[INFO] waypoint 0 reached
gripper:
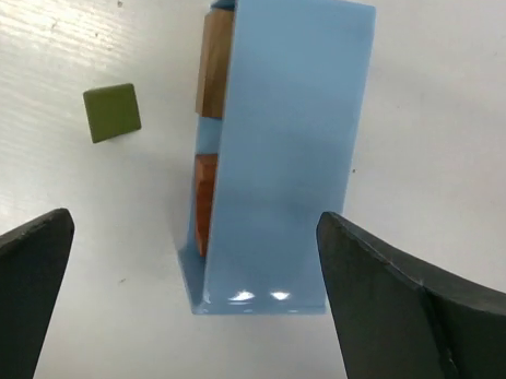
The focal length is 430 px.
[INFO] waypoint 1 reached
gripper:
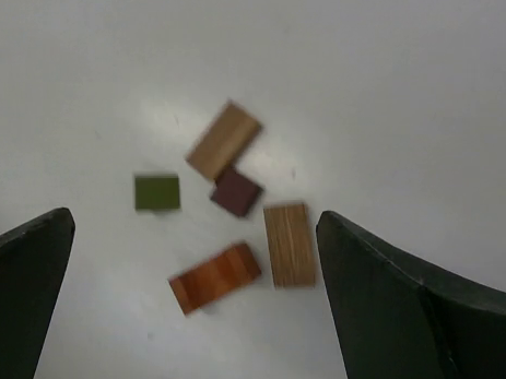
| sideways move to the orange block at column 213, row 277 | Right: 0.8 cm |
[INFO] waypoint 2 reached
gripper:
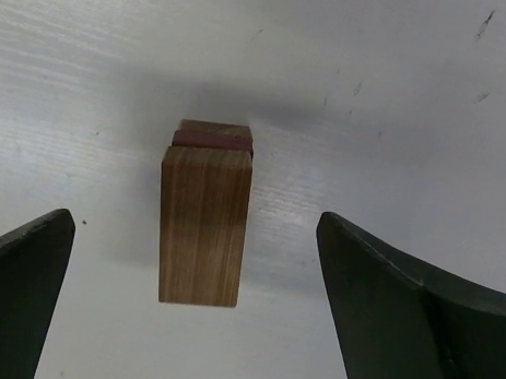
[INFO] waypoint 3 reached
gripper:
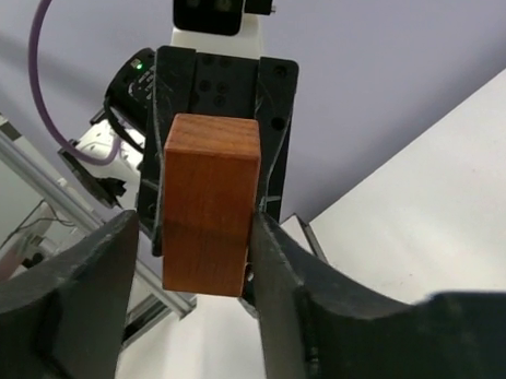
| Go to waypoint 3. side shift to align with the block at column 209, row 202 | Right: 0.6 cm |
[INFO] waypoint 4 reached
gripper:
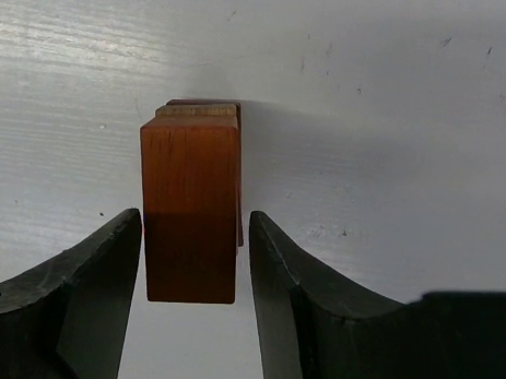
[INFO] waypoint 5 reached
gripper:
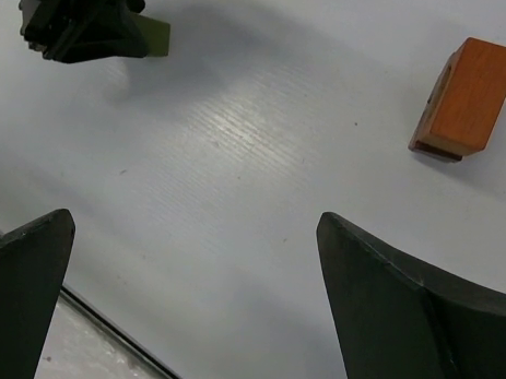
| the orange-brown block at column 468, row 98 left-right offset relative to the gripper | Right: 15.0 cm |
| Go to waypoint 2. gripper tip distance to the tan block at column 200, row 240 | 0.8 cm |
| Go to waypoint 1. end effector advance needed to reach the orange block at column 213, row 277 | 6.3 cm |
